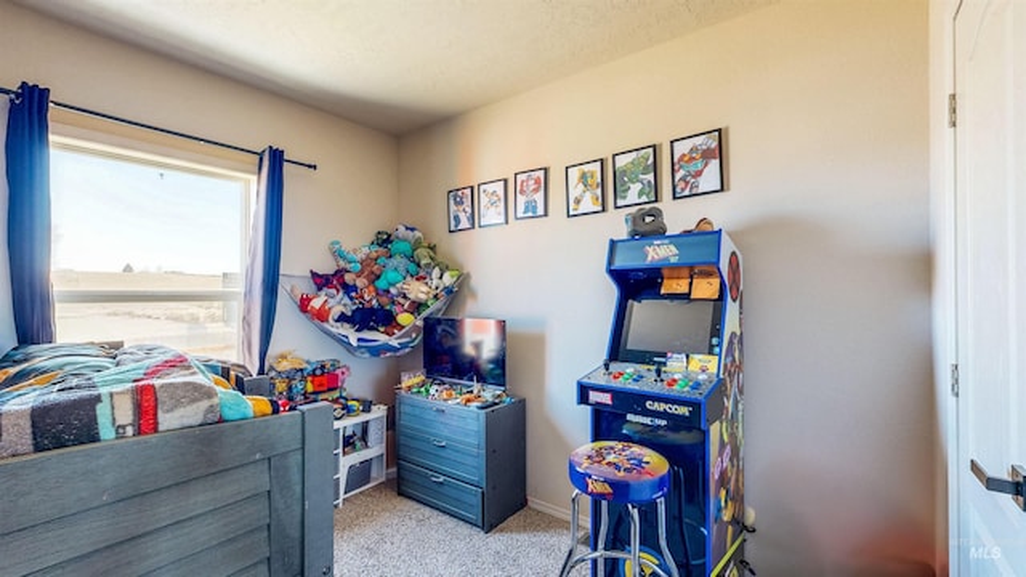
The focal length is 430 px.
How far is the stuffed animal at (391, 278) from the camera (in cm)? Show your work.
Opposite edges: (375, 287), (401, 272)
True span: about 21.5 cm
Span in the image = sqrt((401 - 375)^2 + (287 - 272)^2) = 30 px
Depth = focal length * true span / span in the image = 430 * 21.5 / 30 = 308.2 cm
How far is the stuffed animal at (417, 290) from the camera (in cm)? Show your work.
Opposite edges: (404, 281), (430, 300)
True span: about 22.3 cm
Span in the image = sqrt((430 - 404)^2 + (300 - 281)^2) = 32 px
Depth = focal length * true span / span in the image = 430 * 22.3 / 32 = 299.7 cm
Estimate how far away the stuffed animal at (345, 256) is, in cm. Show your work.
Opposite edges: (329, 245), (359, 269)
True span: about 28.2 cm
Span in the image = sqrt((359 - 329)^2 + (269 - 245)^2) = 38 px
Depth = focal length * true span / span in the image = 430 * 28.2 / 38 = 319.1 cm
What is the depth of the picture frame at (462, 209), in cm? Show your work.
Opposite edges: (459, 187), (461, 231)
True span: about 32.2 cm
Span in the image = sqrt((461 - 459)^2 + (231 - 187)^2) = 44 px
Depth = focal length * true span / span in the image = 430 * 32.2 / 44 = 314.7 cm
